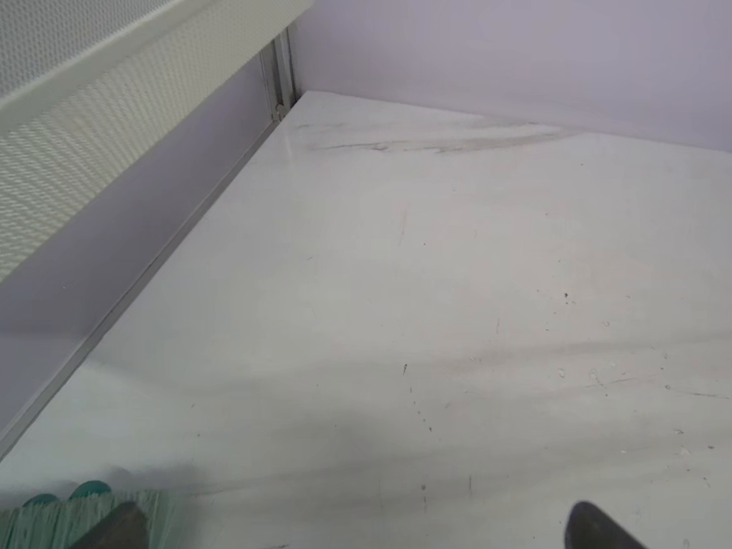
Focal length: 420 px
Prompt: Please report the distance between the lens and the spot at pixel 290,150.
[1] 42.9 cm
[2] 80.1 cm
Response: 1

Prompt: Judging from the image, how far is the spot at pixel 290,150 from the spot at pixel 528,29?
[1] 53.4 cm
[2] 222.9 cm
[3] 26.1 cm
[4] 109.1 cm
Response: 3

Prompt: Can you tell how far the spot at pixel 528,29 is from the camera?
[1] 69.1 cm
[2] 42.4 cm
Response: 2

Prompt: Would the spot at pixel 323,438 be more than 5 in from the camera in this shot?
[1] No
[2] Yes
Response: 2

